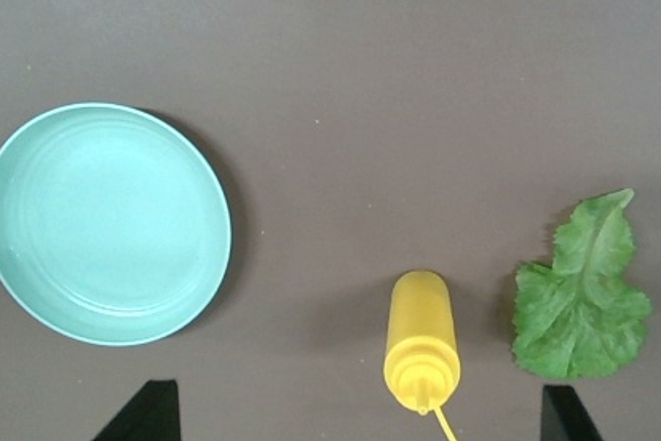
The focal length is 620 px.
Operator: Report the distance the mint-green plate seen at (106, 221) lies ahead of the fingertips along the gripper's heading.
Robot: I'd say 343mm.
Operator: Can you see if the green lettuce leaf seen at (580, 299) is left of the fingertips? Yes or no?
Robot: no
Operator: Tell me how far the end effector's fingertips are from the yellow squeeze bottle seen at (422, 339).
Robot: The fingertips are 225mm from the yellow squeeze bottle seen at (422, 339).
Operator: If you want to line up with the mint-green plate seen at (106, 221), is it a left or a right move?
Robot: My answer: left.
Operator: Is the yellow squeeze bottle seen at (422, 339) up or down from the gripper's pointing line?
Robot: For pointing at the yellow squeeze bottle seen at (422, 339), the required vertical shift in gripper coordinates is down.
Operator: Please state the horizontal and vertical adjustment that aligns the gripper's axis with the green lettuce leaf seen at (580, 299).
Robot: The sideways and vertical offset from the gripper's axis to the green lettuce leaf seen at (580, 299) is 156mm right and 82mm down.
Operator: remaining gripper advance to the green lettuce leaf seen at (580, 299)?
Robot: It's 331mm.
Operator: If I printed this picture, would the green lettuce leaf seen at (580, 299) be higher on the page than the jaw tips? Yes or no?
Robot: Yes.
